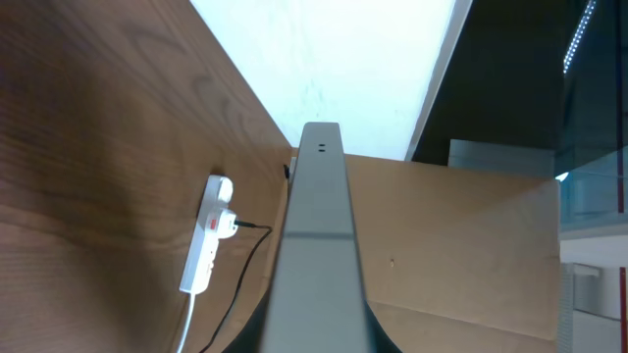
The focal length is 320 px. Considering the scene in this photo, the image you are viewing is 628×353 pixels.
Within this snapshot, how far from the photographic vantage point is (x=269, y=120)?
83.3cm

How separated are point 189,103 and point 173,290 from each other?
12.01 inches

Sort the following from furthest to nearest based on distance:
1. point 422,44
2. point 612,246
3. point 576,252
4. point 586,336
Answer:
point 586,336 > point 576,252 > point 612,246 > point 422,44

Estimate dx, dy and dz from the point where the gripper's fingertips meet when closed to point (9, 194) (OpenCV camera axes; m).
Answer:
(-0.259, -0.019, 0.172)

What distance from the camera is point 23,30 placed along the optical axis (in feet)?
0.85

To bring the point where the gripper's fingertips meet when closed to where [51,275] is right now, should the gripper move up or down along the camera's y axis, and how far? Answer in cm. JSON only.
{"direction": "down", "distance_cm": 6.4}

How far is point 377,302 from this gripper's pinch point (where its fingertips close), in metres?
0.85

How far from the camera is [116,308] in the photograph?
0.40 meters

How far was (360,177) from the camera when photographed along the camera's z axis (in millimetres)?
976

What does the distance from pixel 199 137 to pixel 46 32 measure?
0.873 feet

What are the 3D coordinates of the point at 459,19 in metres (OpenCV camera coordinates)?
(0.185, -0.204, 0.409)

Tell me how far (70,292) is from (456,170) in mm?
895

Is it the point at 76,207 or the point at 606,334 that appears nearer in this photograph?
the point at 76,207

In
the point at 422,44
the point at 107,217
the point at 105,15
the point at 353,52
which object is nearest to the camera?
the point at 105,15

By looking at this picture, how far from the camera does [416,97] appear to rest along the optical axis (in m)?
0.61

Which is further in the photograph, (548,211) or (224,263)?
(548,211)

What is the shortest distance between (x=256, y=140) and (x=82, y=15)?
18.80 inches

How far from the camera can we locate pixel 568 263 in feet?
8.58

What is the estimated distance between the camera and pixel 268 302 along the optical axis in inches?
2.67

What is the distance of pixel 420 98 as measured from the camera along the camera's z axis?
612 mm

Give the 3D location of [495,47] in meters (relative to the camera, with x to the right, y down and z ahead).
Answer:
(0.541, -0.392, 0.959)

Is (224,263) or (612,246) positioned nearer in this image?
(224,263)

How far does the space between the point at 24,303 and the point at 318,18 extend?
0.46 meters

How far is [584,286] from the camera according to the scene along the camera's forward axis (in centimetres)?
256.1

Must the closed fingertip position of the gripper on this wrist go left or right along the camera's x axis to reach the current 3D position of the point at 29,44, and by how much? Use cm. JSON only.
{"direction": "left", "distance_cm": 24.0}

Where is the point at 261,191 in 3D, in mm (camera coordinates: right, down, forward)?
(-147, 40, 852)

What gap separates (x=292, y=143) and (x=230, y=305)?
0.51 meters
